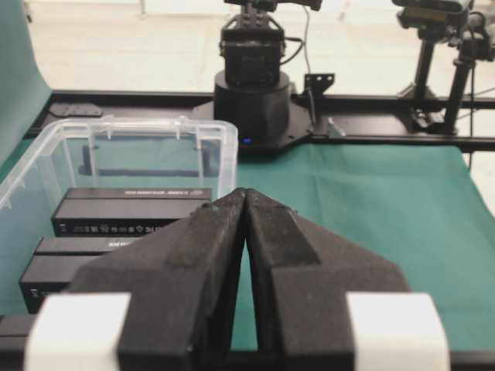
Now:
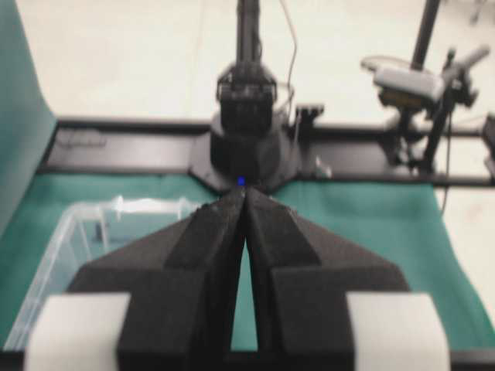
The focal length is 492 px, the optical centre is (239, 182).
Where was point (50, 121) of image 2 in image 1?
[44, 91]
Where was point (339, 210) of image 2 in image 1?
[356, 166]
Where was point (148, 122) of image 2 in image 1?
[148, 94]
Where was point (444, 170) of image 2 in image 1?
[467, 134]
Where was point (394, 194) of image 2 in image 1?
[415, 153]
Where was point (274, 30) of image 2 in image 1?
hidden
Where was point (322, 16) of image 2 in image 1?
[325, 46]
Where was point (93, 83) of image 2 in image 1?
hidden
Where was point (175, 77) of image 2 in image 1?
hidden
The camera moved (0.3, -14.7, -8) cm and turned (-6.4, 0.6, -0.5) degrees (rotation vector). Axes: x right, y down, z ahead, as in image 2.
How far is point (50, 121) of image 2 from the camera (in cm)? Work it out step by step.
In image 1: (44, 91)
Lens distortion: small
Without the rotation = (44, 91) rotated by (6.4, -0.6, 0.5) degrees = (34, 30)
Shift in y = 30 − 121 = -91 px
Pixels from centre = 30 − 182 = -152 px
Depth = (focal length × move down − pixels from centre × move ahead) ÷ shift = (492 × (-14.7) − (-152) × (-8)) ÷ (-91) = (-7232.4 − 1216) ÷ (-91) = -8448.4 ÷ (-91) = 92.8 cm
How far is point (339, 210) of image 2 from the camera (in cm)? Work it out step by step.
In image 1: (356, 166)
Lens distortion: small
Without the rotation = (356, 166) rotated by (6.4, -0.6, 0.5) degrees = (352, 112)
Shift in y = 112 − 210 = -98 px
Pixels from centre = 112 − 182 = -70 px
Depth = (focal length × move down − pixels from centre × move ahead) ÷ shift = (492 × (-14.7) − (-70) × (-8)) ÷ (-98) = (-7232.4 − 560) ÷ (-98) = -7792.4 ÷ (-98) = 79.5 cm
